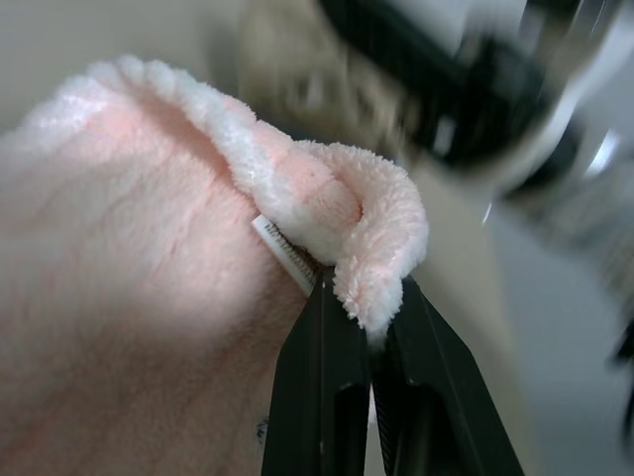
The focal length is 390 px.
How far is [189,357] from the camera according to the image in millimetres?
82

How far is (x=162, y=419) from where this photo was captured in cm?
7.9

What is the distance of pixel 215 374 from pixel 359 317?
36 mm

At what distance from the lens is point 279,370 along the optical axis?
0.206ft

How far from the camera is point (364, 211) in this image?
86 mm

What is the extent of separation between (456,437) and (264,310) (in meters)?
0.048

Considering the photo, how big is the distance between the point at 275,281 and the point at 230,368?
2.2cm

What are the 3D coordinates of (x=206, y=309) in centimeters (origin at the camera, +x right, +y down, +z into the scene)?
(-2.5, 1.6, 8.7)

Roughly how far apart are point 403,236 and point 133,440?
0.217 ft

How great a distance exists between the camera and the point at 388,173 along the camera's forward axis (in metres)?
0.090

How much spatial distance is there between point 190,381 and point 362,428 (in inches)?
1.50

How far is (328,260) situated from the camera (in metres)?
0.087

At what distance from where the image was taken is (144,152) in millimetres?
99

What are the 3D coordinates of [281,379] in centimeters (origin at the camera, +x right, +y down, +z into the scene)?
(-0.6, 2.2, 6.2)

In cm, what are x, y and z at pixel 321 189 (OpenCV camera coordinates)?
(0.1, -1.2, 9.4)

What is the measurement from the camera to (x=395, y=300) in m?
0.070

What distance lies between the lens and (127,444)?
7.5 centimetres

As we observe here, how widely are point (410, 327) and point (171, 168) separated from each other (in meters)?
0.069
